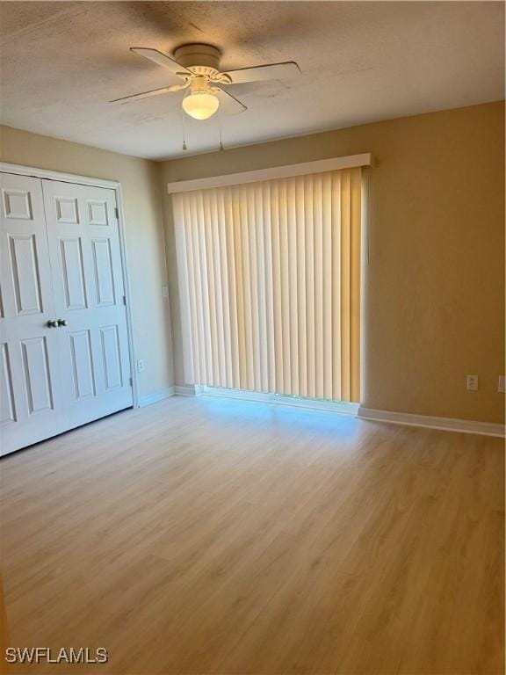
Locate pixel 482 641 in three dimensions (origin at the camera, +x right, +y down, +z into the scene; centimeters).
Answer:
(85, 112, 168)

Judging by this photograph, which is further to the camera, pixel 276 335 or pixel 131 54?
pixel 276 335

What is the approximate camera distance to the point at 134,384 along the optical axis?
15.1 ft

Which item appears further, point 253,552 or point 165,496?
point 165,496

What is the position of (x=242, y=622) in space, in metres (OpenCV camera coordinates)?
(-0.04, 1.13, 1.81)

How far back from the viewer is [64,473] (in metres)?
3.21

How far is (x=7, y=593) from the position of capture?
203cm

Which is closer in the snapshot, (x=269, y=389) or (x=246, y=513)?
(x=246, y=513)

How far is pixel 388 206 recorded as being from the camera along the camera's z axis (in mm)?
3697

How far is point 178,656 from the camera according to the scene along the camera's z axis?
1.67 metres

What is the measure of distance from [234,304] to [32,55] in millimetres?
2651

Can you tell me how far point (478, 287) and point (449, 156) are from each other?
1015 mm

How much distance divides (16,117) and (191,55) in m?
1.68

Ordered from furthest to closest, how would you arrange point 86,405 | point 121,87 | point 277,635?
point 86,405
point 121,87
point 277,635

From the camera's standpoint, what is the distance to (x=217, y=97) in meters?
2.37

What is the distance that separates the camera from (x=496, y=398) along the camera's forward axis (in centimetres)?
348

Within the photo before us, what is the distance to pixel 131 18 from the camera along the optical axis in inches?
76.6

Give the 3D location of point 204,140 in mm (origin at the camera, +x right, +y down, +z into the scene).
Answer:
(-425, -1721, 3971)

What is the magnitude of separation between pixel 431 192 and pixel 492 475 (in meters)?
2.11

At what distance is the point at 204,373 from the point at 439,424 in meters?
2.35

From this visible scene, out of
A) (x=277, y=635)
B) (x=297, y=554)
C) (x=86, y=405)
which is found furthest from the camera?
(x=86, y=405)

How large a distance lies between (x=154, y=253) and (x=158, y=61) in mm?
2872

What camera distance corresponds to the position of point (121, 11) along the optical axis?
189cm
